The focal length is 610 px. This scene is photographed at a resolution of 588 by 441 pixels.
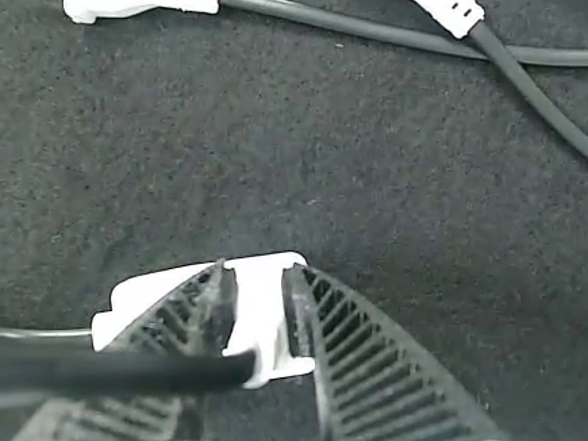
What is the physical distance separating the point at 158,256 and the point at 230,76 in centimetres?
5.3

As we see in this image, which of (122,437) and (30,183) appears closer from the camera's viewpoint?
(122,437)

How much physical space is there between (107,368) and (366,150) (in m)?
0.10

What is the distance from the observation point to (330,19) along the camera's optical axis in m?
0.16

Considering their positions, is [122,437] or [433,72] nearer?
[122,437]

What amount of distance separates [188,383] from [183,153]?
0.09 metres

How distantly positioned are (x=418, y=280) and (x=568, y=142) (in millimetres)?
54

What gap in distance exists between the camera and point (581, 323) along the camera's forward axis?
0.540ft

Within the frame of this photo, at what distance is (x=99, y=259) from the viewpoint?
171 millimetres

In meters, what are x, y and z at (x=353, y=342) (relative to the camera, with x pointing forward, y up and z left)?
(0.106, -0.021, -0.010)

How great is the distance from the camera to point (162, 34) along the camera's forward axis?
6.59 inches

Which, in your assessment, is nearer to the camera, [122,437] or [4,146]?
[122,437]

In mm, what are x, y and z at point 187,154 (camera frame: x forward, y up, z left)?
(169, 18, 29)

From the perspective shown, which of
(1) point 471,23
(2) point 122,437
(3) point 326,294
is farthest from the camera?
(1) point 471,23

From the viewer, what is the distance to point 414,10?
0.16m

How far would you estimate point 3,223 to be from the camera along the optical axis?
172 mm

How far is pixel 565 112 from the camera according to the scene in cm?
16.2

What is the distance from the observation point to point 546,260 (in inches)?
6.46

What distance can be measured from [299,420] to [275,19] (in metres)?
0.11

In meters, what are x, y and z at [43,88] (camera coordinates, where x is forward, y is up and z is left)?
(0.170, 0.036, 0.069)

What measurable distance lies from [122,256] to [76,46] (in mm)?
59

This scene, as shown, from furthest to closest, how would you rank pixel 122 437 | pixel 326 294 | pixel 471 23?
1. pixel 471 23
2. pixel 326 294
3. pixel 122 437

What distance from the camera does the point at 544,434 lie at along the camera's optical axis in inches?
6.56
